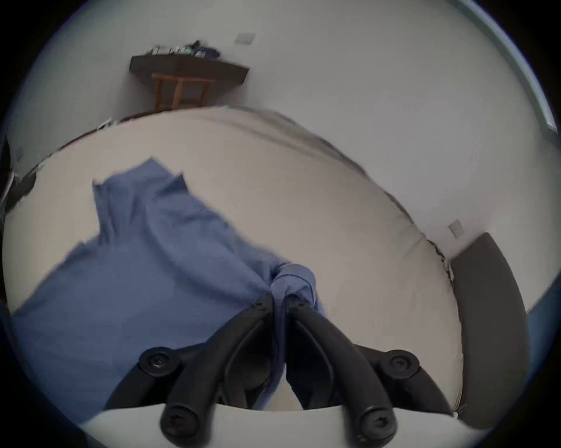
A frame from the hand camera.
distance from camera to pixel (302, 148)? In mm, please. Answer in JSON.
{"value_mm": 703}
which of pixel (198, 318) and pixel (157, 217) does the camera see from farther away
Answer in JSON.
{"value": "pixel (157, 217)"}
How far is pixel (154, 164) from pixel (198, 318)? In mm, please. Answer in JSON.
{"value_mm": 311}
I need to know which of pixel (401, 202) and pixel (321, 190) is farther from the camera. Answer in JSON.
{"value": "pixel (401, 202)"}
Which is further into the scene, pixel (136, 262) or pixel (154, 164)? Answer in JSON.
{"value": "pixel (154, 164)"}
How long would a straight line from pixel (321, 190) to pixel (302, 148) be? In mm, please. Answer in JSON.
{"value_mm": 307}
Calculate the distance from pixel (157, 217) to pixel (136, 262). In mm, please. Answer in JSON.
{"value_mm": 72}
